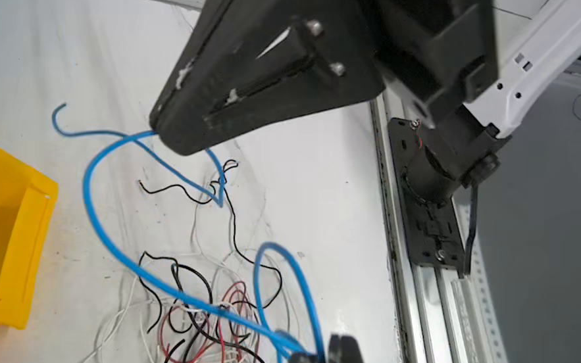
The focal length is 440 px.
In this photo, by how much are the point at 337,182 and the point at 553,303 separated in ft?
0.935

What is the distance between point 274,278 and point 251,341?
6.0 centimetres

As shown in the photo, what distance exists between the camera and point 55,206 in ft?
1.410

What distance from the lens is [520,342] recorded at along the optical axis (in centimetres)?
50.7

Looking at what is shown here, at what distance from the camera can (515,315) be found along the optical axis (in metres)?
0.522

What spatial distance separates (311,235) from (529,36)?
0.287 m

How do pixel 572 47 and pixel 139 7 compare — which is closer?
pixel 572 47

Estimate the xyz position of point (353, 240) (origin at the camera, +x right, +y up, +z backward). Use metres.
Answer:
(0.072, -0.058, -0.508)

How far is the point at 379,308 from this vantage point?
18.90 inches

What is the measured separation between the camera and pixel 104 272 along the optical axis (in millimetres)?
416

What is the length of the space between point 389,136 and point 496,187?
0.542 feet

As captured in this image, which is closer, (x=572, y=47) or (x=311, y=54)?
(x=311, y=54)

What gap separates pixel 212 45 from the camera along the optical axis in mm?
134

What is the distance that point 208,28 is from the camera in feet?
0.445

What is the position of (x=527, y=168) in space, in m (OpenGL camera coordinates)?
(0.346, 0.022, -0.647)

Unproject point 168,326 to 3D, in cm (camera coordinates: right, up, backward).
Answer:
(-10.6, -11.6, -41.2)

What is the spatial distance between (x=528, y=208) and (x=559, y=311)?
0.417 feet

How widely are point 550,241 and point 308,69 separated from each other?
0.558 metres

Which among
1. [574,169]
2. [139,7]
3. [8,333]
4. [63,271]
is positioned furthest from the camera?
[574,169]

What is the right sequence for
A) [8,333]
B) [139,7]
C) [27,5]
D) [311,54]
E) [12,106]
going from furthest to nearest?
[139,7]
[27,5]
[12,106]
[8,333]
[311,54]

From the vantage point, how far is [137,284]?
420 millimetres

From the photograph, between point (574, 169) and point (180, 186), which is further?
point (574, 169)

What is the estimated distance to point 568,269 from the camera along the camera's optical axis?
0.577m
